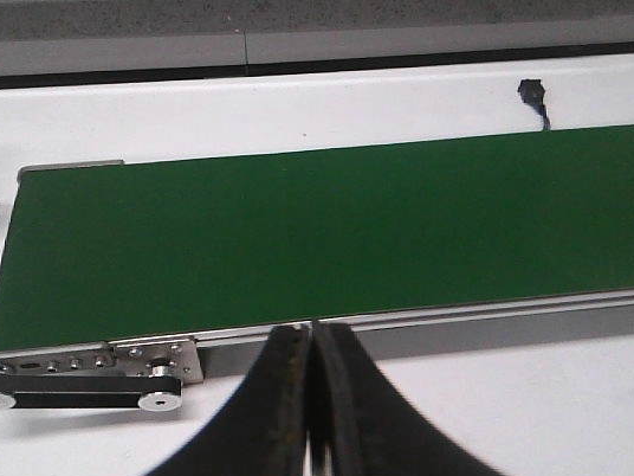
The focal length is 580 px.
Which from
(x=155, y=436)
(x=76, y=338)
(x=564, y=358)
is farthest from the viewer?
(x=564, y=358)

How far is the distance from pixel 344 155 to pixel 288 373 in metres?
0.37

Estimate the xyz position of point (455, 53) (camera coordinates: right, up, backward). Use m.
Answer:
(0.150, 0.199, -0.630)

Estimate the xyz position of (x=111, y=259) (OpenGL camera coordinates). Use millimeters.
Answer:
(-138, -15, -390)

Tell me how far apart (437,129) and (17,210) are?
37.8cm

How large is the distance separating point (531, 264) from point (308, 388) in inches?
13.05

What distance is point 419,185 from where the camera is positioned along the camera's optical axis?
1.431 feet

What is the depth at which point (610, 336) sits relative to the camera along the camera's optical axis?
1.460 ft

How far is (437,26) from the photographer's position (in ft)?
1.92

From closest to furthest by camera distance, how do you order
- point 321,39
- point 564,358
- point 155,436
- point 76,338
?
1. point 76,338
2. point 155,436
3. point 564,358
4. point 321,39

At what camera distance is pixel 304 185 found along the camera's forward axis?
43.3 cm

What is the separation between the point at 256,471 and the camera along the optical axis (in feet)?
0.22

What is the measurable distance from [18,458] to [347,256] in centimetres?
25.2

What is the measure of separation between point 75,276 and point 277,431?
1.125ft

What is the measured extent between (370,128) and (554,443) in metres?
0.32

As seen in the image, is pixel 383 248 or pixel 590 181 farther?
pixel 590 181

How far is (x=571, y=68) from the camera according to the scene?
632mm

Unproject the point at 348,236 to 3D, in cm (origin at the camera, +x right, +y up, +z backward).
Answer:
(2.2, 0.1, -40.7)

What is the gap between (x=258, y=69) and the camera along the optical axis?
61.2 centimetres

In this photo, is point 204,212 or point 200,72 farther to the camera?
point 200,72

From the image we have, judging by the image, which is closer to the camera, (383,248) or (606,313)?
(383,248)

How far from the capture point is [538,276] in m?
0.39

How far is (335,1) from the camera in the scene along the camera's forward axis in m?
0.55
